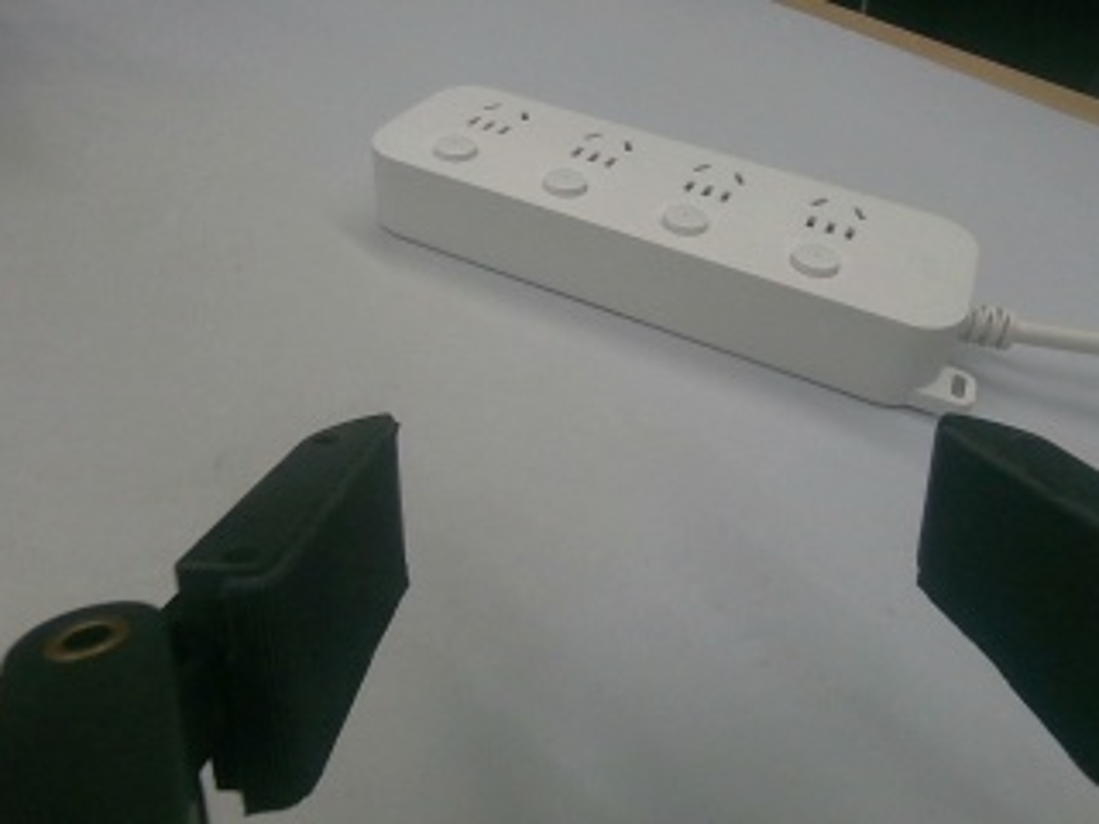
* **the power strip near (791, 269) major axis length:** 19.8 cm.
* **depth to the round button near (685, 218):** 23.5 cm.
